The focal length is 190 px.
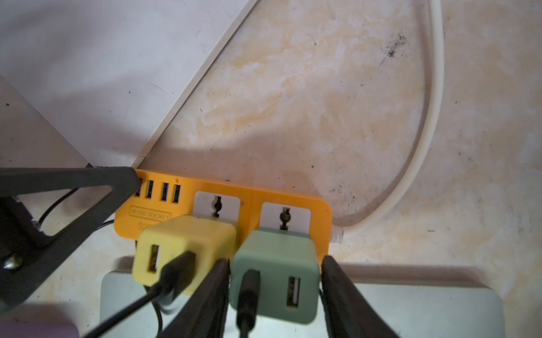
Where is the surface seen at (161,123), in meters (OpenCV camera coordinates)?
(-0.097, -0.035, 0.164)

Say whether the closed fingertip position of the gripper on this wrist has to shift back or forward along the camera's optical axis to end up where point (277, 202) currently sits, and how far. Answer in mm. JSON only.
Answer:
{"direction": "forward", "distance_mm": 39}

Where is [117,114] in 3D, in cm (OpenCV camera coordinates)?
(-13.9, -4.3, 16.9)

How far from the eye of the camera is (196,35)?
0.165 m

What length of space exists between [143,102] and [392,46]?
22.1 centimetres

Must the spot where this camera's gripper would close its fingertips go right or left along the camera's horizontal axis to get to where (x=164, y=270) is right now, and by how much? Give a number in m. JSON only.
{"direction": "left", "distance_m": 0.044}

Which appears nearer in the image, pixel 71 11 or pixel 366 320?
pixel 366 320

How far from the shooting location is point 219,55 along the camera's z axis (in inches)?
6.97

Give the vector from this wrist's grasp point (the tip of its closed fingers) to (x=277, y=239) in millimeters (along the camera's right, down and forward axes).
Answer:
(2, -11, 13)

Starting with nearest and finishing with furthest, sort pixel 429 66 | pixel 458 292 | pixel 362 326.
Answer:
pixel 362 326 < pixel 458 292 < pixel 429 66

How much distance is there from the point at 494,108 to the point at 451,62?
48 millimetres

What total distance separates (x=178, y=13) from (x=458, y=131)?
0.255 meters

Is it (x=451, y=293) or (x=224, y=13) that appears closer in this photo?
(x=451, y=293)

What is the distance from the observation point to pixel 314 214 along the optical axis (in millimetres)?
131

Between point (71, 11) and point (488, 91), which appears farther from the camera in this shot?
point (71, 11)

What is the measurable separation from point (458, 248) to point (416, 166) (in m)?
0.067

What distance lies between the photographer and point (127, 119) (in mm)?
167

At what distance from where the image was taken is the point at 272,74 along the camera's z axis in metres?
0.171

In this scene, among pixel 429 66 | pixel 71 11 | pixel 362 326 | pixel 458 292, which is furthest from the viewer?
pixel 71 11

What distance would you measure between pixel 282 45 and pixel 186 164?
13.4 centimetres

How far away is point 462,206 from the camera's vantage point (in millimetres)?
149

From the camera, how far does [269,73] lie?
0.564 feet

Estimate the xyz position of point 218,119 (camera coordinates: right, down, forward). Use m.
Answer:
(-0.049, -0.040, 0.173)

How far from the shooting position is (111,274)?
6.35 inches

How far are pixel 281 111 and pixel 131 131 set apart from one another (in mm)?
134

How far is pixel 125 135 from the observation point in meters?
0.167

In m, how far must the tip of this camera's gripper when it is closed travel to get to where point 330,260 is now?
0.029
